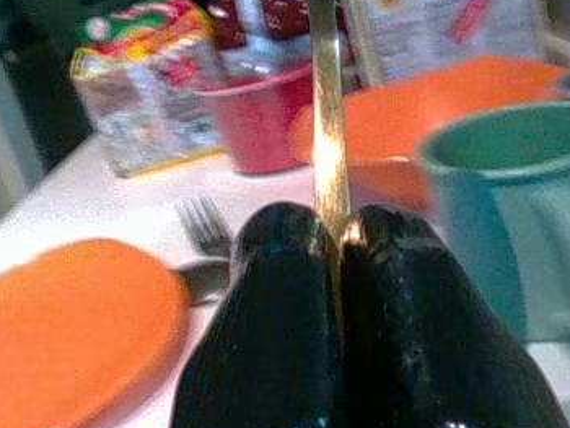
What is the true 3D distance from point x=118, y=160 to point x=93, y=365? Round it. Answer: That's roughly 36cm.
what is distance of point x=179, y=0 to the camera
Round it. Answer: Somewhere near 68cm.
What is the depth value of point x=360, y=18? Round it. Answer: Its depth is about 52cm.
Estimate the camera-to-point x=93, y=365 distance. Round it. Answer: It's roughly 33cm from the lens.
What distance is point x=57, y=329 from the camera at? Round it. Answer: Looks like 38cm.
